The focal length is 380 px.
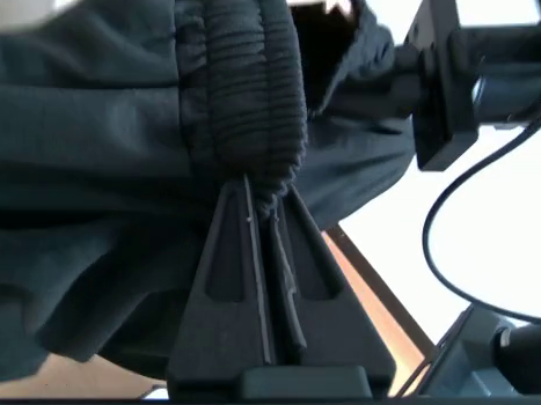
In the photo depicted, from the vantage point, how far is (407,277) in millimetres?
1690

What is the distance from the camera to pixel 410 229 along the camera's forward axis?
5.218 feet

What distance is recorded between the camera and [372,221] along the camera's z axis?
167.3 centimetres

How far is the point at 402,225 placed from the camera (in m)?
1.60

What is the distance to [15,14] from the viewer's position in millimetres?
639
